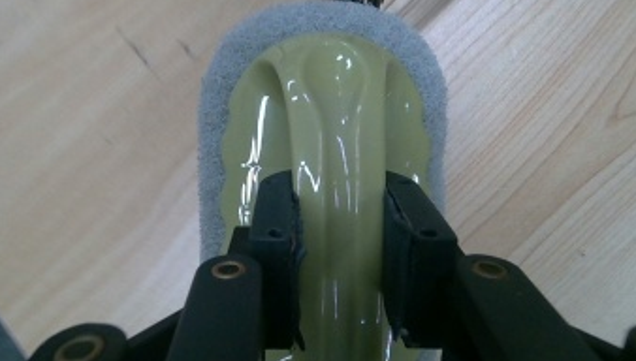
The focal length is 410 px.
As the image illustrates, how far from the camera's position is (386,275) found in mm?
87

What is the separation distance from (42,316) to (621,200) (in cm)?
27.2

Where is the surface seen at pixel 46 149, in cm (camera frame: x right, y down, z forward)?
(-14.0, -1.6, 20.1)

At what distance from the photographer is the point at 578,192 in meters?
0.182

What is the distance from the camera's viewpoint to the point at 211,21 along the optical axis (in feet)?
0.663

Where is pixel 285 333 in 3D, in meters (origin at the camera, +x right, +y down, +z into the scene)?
(-0.006, 0.029, 0.078)

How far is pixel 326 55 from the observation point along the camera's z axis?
91 mm

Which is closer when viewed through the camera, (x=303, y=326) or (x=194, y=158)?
(x=303, y=326)

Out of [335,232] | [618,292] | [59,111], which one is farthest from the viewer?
[59,111]

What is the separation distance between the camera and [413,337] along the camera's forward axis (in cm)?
8.0

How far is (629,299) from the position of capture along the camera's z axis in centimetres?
17.6

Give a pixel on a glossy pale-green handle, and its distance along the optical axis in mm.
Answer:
[337,126], 89 mm

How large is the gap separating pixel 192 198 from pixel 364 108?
12.8 centimetres

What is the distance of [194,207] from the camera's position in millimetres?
193

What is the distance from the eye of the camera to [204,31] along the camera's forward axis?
0.662 feet

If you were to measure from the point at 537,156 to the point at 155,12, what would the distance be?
0.643 ft

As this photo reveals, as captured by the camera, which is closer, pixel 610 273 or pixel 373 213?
pixel 373 213

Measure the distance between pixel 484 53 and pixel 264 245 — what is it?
0.162 meters
